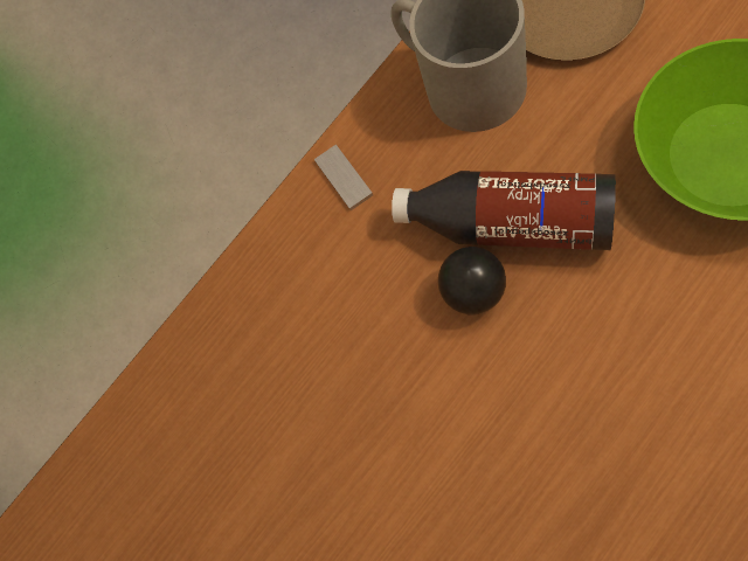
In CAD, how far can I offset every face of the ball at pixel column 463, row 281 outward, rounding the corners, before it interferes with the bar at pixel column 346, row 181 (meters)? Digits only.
0.109

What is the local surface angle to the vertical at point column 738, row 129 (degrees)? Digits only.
90

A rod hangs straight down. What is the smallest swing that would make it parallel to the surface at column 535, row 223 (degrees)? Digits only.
45

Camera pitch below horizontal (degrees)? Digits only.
67

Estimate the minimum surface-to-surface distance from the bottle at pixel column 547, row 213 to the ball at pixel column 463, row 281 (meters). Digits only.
0.005

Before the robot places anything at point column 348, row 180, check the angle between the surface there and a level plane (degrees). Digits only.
0

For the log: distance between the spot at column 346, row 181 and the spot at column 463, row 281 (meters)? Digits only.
0.172

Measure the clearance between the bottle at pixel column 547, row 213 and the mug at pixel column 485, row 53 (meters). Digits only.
0.060

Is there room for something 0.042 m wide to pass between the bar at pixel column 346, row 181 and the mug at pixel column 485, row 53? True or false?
True

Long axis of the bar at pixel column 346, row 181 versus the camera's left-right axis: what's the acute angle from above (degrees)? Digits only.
57

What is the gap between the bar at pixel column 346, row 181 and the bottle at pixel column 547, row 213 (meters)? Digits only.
0.036

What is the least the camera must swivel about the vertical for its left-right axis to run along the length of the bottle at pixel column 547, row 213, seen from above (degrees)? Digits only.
7

